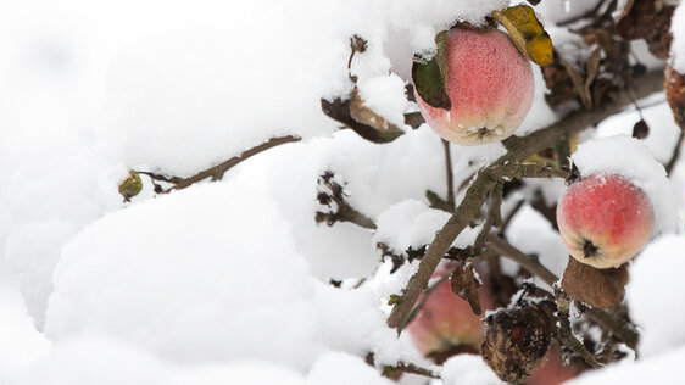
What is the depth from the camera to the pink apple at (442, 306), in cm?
271.8
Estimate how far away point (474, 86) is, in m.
2.577
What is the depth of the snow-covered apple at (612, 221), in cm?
256.4
